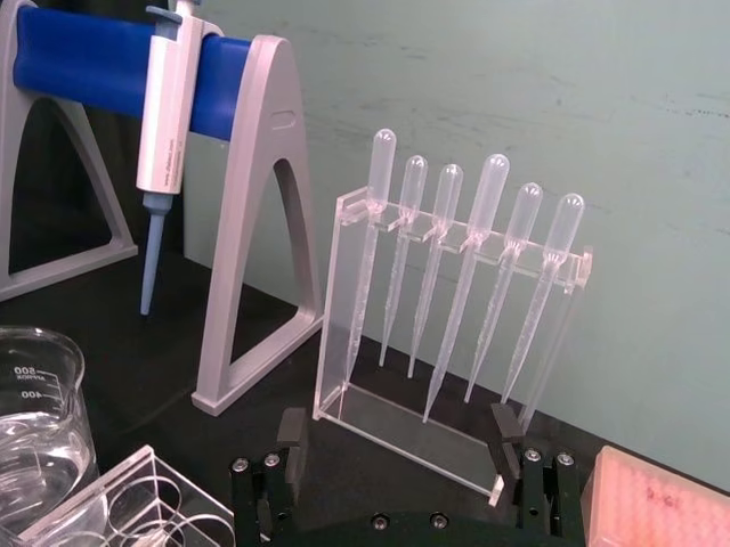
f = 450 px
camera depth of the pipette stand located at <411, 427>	14.5 inches.
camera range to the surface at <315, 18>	27.4 inches.
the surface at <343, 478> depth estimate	12.7 inches.
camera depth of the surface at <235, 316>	13.4 inches.
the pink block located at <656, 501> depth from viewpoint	10.9 inches.
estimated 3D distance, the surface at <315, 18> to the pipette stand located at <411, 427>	24.8 inches.
